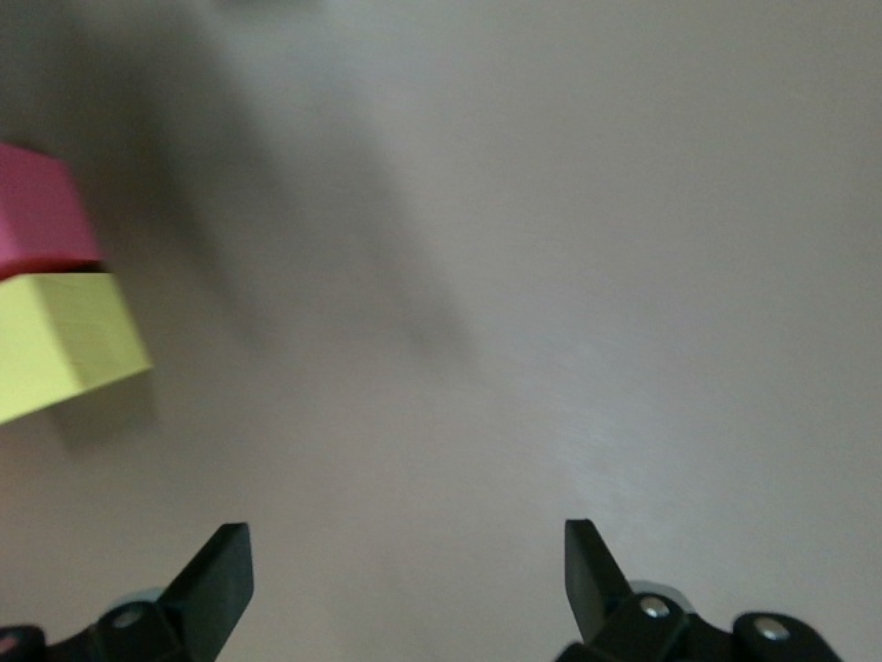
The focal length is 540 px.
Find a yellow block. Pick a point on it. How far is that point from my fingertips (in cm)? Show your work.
Where the fingertips would meet: at (409, 527), depth ~ 16.4 cm
Yellow block: at (69, 334), depth ~ 25.4 cm
Forward = object depth - fingertip depth = 25.4 - 16.4 = 9.0 cm
Right of the fingertips ~ -16.9 cm
Down from the fingertips ~ -5.9 cm
Straight-line distance = sqrt(forward**2 + right**2 + down**2) = sqrt(9.0**2 + (-16.9)**2 + (-5.9)**2) = 20.0 cm
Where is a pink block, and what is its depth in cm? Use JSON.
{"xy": [44, 224], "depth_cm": 26.4}
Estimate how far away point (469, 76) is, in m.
0.295
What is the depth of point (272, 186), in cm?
30.2
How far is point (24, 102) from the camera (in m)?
0.297
